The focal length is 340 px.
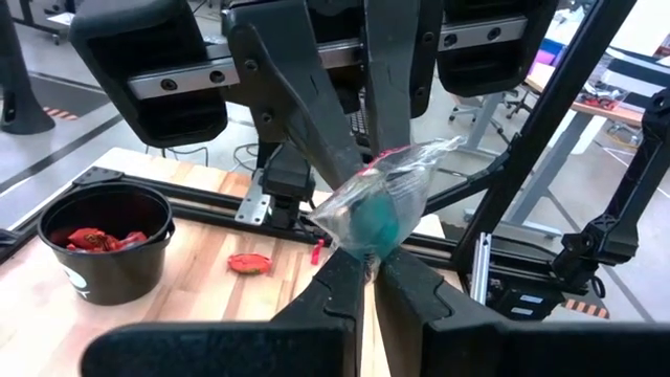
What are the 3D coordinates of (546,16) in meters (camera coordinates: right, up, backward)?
(0.087, 0.073, -0.139)

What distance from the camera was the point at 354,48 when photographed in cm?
13.7

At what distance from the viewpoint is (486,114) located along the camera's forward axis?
3.490 metres

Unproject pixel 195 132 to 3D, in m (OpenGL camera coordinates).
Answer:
(-0.066, 0.027, -0.156)

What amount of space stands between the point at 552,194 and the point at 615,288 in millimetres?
1057

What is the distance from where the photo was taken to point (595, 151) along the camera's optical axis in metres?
4.249

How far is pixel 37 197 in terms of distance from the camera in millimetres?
1729

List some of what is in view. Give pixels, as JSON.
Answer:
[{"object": "black cup", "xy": [106, 246]}, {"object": "clear-wrapped green candy", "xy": [376, 205]}]

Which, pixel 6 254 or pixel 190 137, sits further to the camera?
pixel 6 254

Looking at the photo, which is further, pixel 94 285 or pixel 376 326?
pixel 376 326

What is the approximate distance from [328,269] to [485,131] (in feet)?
14.029

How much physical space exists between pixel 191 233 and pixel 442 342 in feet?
2.010

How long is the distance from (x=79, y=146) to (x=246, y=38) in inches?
102.86

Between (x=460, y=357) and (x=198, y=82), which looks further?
(x=198, y=82)

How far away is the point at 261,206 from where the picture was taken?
660mm

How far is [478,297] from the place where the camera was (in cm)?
59.5

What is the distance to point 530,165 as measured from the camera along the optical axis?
0.539 metres

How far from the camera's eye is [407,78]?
0.372ft
